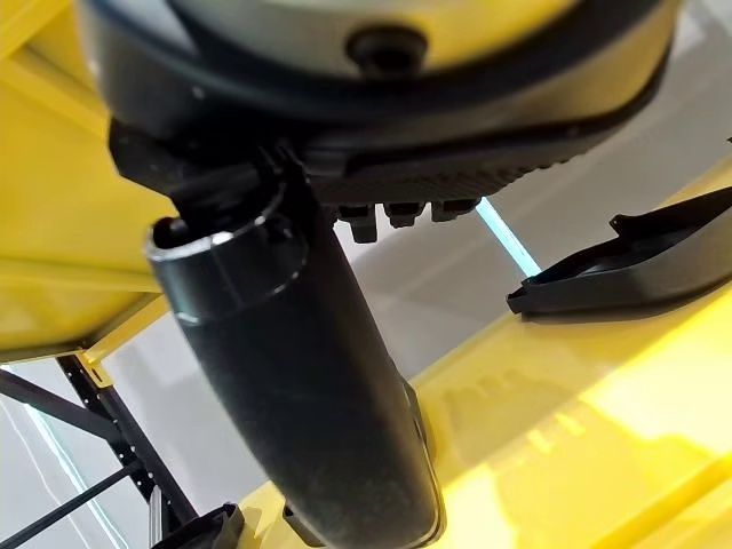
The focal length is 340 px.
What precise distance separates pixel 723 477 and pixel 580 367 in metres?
0.132

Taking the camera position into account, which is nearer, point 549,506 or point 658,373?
point 549,506

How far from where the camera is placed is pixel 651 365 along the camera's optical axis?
21.0 centimetres

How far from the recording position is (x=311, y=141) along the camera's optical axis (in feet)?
0.175

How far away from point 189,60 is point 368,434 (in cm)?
6.9

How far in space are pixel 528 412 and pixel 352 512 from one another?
22.1 centimetres

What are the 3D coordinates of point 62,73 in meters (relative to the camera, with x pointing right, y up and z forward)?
(-0.183, 0.129, 0.205)

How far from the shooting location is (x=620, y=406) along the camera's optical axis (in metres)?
0.198

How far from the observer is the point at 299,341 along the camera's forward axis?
61mm

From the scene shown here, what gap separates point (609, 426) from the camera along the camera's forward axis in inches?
7.56

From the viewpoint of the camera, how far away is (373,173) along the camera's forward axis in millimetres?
61

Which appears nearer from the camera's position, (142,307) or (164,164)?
(164,164)

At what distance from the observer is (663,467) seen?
0.488 ft

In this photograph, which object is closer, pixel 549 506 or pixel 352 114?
pixel 352 114

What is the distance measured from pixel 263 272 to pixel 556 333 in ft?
1.190

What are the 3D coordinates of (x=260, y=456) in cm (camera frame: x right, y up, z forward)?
(-2.1, -3.4, 6.9)

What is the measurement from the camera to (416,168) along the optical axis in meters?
0.061

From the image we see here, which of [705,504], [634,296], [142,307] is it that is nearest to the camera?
[705,504]

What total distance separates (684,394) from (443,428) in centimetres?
19.5

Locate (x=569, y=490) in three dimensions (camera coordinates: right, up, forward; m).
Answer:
(0.102, -0.101, 0.173)

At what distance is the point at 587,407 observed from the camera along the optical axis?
8.54 inches

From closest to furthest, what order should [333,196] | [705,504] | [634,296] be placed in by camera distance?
[333,196], [705,504], [634,296]

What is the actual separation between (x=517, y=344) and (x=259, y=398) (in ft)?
1.267
